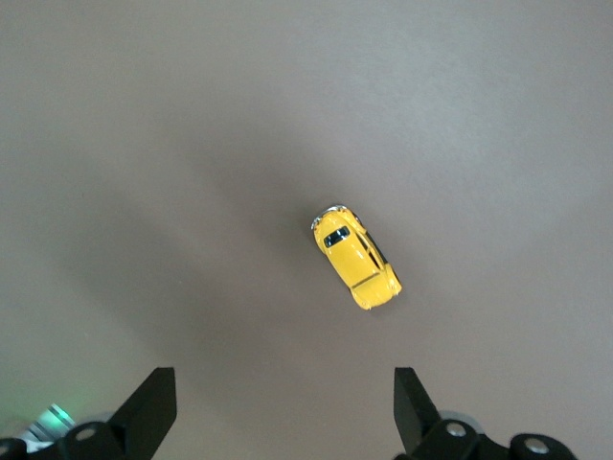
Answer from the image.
(1) Find the true width of the yellow beetle car.
[1] 8.1 cm [2] 4.6 cm [3] 14.4 cm [4] 25.3 cm
Solution: [2]
(2) Could you estimate how far the yellow beetle car is from the camera?
[1] 56.4 cm [2] 34.0 cm [3] 12.4 cm [4] 20.5 cm
Solution: [2]
(3) Could you tell me how long the yellow beetle car is in the real world?
[1] 3.3 cm [2] 10.6 cm [3] 5.9 cm
Solution: [2]
